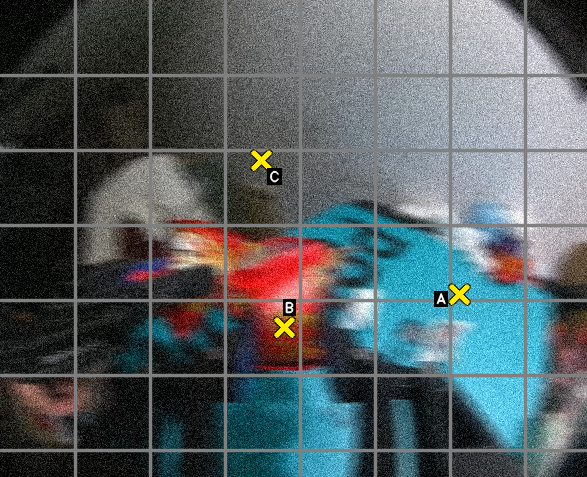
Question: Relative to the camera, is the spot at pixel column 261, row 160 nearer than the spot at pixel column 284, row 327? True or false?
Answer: false

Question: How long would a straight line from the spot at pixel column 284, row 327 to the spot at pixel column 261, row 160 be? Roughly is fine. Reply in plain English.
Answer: Close to 37 in.

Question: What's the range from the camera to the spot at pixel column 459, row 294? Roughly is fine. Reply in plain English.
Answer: It's 12 in away.

